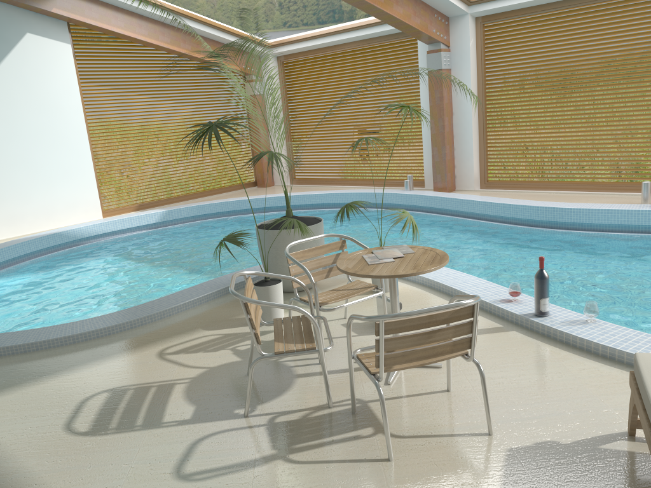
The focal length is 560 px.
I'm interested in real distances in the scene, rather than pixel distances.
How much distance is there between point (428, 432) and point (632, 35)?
26.4 ft

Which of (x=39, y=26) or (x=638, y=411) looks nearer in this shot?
(x=638, y=411)

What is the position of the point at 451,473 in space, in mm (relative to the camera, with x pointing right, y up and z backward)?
(573, -1048, -2572)

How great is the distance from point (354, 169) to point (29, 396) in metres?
9.69

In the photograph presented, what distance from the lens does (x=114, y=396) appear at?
362cm

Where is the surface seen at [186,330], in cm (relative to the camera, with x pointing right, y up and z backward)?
(-115, -71, -468)

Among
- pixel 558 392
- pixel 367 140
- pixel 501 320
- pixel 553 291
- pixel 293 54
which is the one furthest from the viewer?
pixel 293 54

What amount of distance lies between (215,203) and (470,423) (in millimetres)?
9120

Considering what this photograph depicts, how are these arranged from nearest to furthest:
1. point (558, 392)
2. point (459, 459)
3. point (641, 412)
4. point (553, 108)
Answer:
point (641, 412) → point (459, 459) → point (558, 392) → point (553, 108)

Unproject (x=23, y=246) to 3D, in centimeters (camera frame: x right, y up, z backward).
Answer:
(-483, -5, -903)

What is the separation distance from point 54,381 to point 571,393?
11.0 feet

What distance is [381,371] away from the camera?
107 inches

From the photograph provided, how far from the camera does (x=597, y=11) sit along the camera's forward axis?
8712mm

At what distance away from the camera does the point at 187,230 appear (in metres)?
10.5

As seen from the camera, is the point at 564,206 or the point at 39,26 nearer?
the point at 564,206

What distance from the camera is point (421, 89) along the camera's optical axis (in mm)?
10561

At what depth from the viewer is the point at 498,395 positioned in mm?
3204

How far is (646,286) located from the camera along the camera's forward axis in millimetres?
5435

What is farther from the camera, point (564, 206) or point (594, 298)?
point (564, 206)

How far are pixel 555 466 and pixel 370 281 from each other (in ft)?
10.2

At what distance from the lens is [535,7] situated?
9.08m

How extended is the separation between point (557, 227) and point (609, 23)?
338 cm

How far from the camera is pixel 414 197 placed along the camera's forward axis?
33.2 feet
